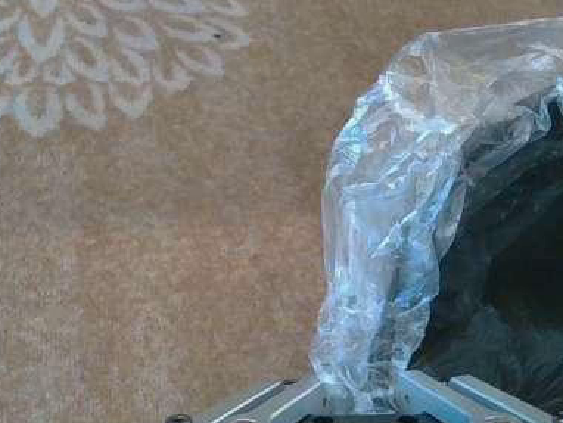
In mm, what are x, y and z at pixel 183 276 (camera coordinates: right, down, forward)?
(-80, 54, 487)

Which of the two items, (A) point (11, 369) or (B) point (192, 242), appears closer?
(A) point (11, 369)

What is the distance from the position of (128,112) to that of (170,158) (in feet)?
0.21

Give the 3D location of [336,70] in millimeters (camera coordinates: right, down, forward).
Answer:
(62, -157, 647)

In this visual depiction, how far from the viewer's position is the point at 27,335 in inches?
17.34

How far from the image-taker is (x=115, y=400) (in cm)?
42.6

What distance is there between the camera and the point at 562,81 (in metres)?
0.16

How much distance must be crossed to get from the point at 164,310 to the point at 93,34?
1.026 feet

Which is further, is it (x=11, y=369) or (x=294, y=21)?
(x=294, y=21)

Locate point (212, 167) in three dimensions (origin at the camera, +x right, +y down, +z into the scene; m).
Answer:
(-0.063, -0.041, 0.550)

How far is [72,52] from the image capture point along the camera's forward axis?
1.952 feet

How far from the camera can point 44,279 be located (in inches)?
18.34

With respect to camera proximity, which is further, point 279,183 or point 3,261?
point 279,183

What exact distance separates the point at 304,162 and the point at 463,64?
407 mm

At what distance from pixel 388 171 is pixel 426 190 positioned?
12mm

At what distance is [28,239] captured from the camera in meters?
0.48

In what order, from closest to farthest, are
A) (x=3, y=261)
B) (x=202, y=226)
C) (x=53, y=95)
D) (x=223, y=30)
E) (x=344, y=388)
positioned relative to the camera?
(x=344, y=388), (x=3, y=261), (x=202, y=226), (x=53, y=95), (x=223, y=30)

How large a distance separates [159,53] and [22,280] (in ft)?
0.90

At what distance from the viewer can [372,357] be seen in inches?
6.31

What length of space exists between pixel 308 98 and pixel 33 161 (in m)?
0.27

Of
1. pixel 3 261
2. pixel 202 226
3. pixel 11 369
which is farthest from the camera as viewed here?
pixel 202 226

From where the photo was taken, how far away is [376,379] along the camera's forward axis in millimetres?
161

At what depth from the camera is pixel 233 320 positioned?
0.47 metres
